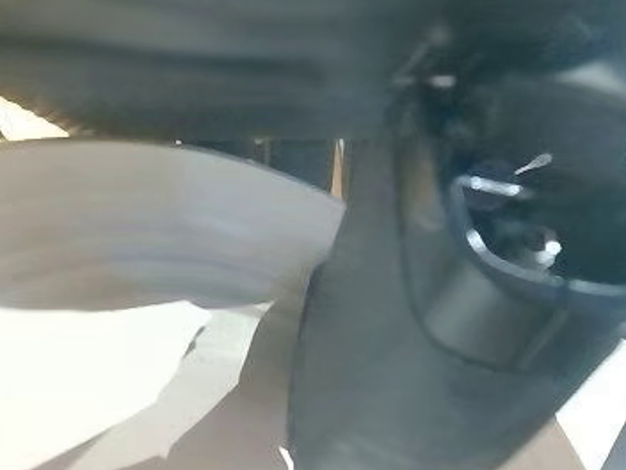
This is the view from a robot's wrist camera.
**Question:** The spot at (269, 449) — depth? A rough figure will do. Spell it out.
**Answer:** Ten centimetres.

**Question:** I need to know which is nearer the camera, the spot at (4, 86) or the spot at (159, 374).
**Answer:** The spot at (4, 86).

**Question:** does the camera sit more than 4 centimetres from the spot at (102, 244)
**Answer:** Yes.

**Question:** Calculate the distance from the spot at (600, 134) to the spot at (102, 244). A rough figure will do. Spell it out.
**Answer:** Eight centimetres.

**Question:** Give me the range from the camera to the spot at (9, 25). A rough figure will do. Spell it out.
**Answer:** Seven centimetres.

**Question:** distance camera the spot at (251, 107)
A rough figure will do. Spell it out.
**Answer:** Seven centimetres.

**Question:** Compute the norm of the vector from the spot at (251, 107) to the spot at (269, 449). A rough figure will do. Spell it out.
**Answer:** Seven centimetres.

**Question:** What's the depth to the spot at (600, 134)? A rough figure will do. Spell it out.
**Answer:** Six centimetres.

